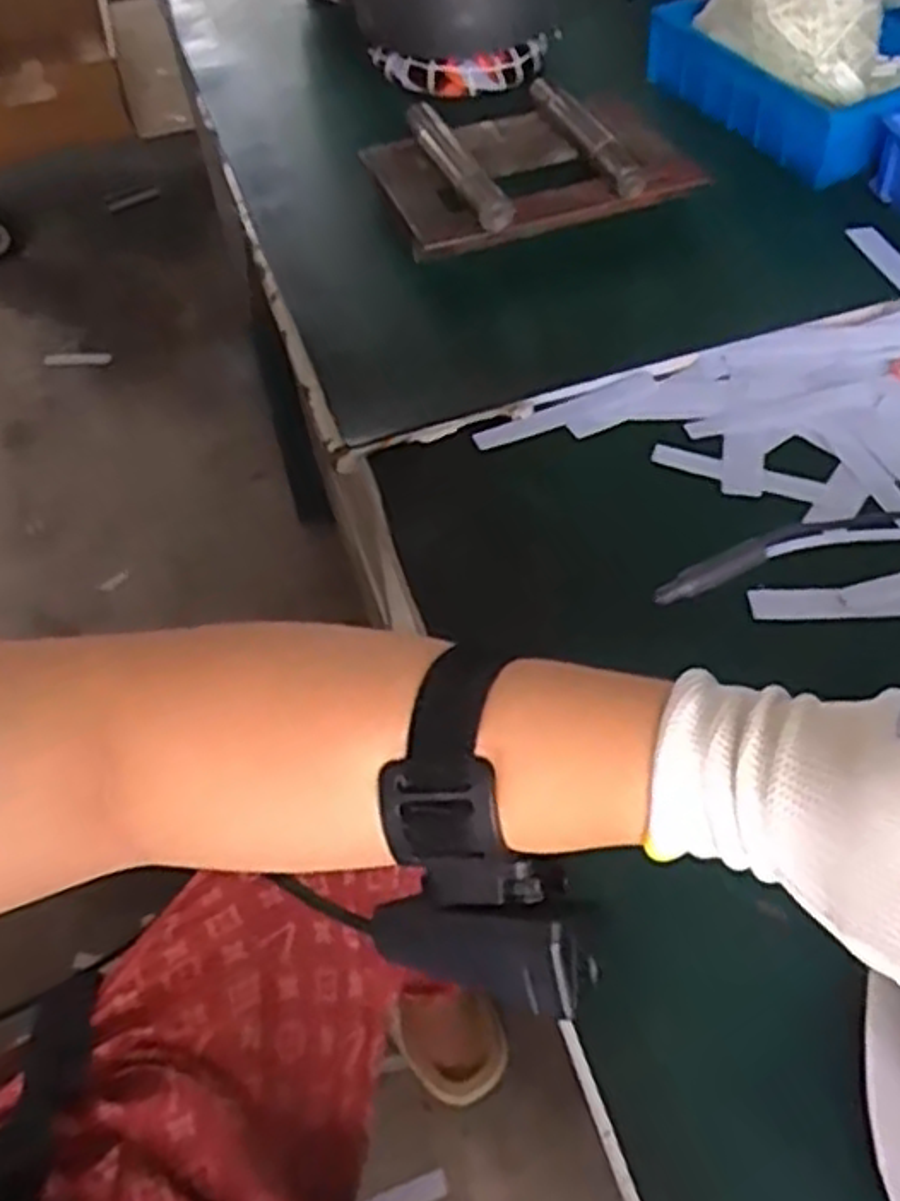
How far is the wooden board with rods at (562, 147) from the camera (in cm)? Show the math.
Edges: (361, 152), (707, 182)
Actual span ≈ 22.9 cm
Span in the image = sqrt((707 - 361)^2 + (182 - 152)^2) = 347 px
Focal length ≈ 970 px
Distance = focal length * actual span / span in the image = 970 * 22.9 / 347 = 64.0 cm
